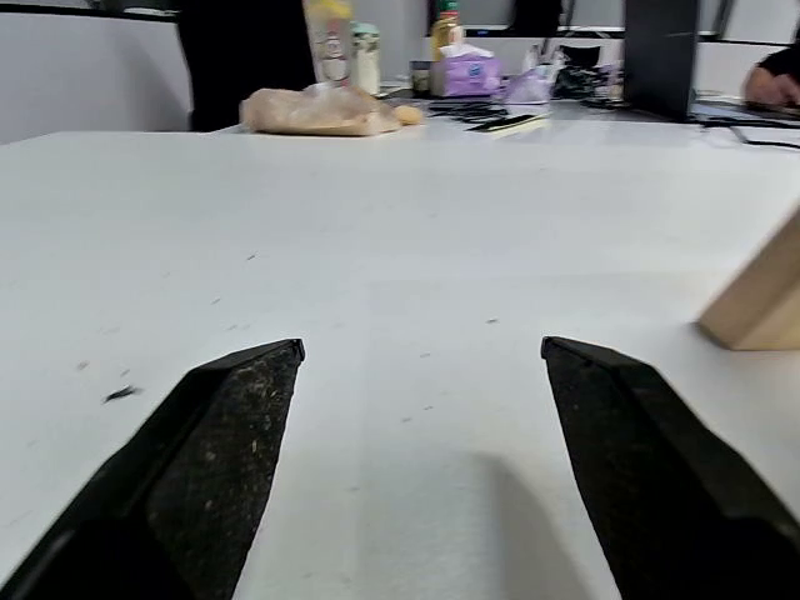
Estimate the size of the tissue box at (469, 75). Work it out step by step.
True size ≈ 15.0 cm
Endpoints: (430, 77), (500, 74)
Size in pixels = √((500 − 430)² + (77 − 74)²) = 70 px
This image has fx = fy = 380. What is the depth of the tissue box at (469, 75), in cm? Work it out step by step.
Depth = focal length × true size / size in pixels = 380 × 15.0 / 70 = 81.4 cm
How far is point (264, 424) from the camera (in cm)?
8.0
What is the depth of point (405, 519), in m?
0.090
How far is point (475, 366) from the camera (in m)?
0.135
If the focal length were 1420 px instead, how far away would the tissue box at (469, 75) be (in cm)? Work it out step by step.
Depth = focal length × true size / size in pixels = 1420 × 15.0 / 70 = 304.3 cm
